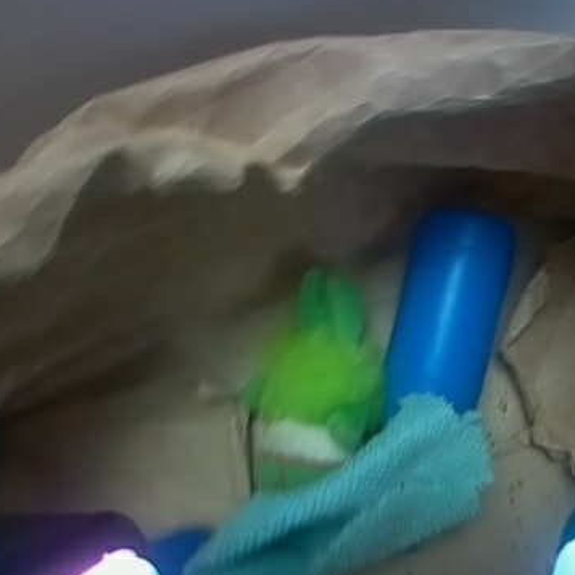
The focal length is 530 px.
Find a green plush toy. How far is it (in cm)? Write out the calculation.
Position in the image: (313, 397)
Edges: (248, 385), (383, 370)
Size in pixels = √((383 - 248)² + (385 - 370)²) = 136 px
Real size ≈ 4.7 cm
Distance from the camera = focal length · real size / size in pixels = 530 · 4.7 / 136 = 18.3 cm
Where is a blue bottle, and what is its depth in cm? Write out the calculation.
Position in the image: (464, 248)
Edges: (398, 306), (497, 328)
Size in pixels = √((497 - 398)² + (328 - 306)²) = 101 px
Real size ≈ 3.3 cm
Distance from the camera = focal length · real size / size in pixels = 530 · 3.3 / 101 = 17.3 cm
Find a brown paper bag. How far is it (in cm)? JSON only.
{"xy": [63, 321], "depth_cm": 15.3}
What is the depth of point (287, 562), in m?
0.146
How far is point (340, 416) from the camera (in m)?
0.167
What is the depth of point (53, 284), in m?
0.136
